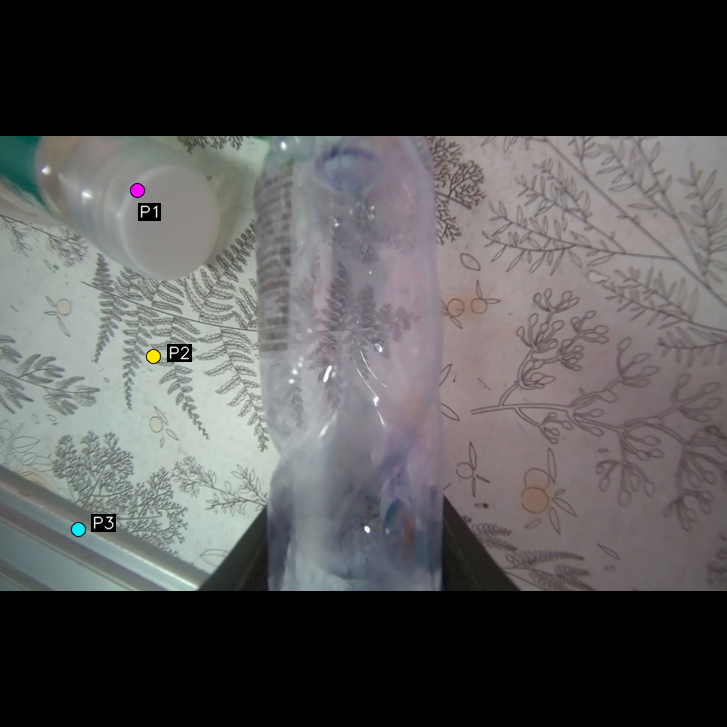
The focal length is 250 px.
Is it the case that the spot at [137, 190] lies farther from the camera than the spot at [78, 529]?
No
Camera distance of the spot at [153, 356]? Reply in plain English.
The spot at [153, 356] sits about 0.12 meters away.
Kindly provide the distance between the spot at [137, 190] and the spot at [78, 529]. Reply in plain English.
Looks like 0.17 meters.
